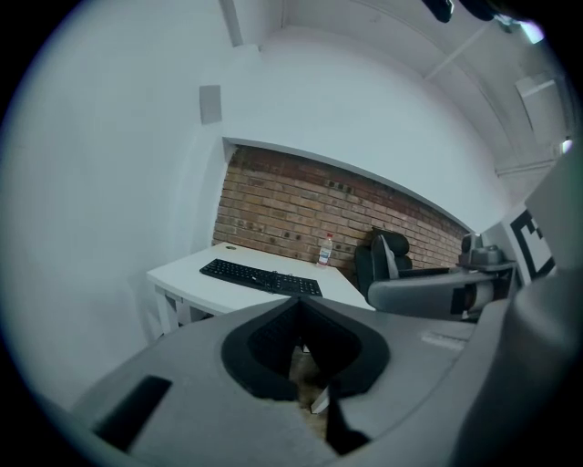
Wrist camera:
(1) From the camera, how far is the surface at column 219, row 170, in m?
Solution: 0.779
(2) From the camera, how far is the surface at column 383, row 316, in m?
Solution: 0.061
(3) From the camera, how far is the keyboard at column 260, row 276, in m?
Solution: 0.489
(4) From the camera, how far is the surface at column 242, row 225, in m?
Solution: 0.889
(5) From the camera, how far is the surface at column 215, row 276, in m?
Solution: 0.425
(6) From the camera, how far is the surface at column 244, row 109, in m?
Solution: 0.644
